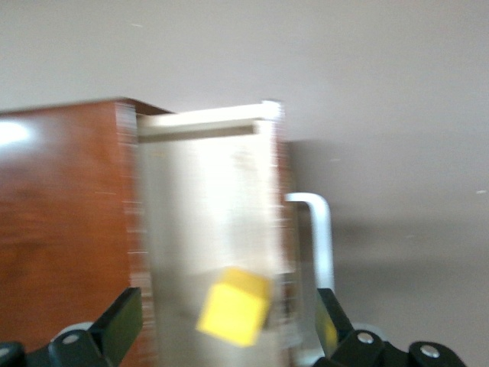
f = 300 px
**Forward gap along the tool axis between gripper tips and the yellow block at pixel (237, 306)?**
9.2cm

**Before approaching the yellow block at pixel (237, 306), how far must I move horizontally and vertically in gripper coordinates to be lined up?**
0.2cm to the right / 5.1cm down

